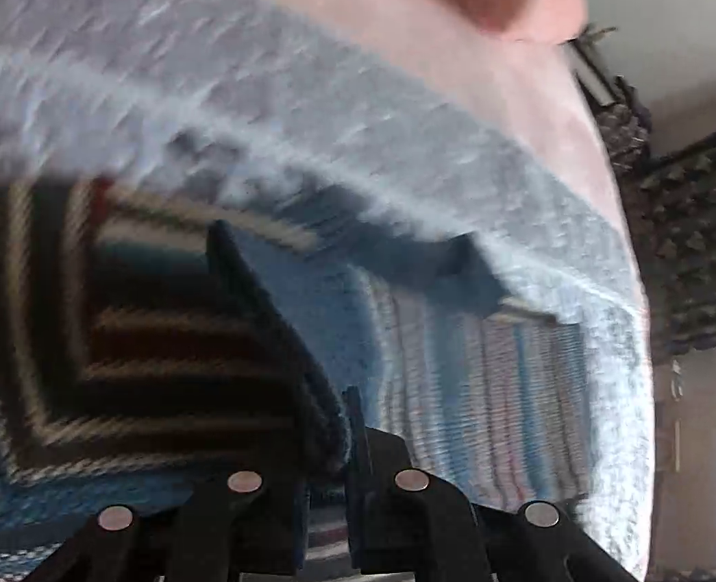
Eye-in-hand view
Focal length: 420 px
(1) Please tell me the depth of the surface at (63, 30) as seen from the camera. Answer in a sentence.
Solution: It's roughly 0.171 metres from the lens.
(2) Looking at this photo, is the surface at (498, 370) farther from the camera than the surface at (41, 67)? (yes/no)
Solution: yes
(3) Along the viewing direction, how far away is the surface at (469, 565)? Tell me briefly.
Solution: About 0.057 metres from the camera.
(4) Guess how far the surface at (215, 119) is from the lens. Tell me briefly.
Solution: Estimated at 0.228 metres.
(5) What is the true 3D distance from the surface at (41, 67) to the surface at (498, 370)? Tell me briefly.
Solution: About 0.373 metres, straight-line.
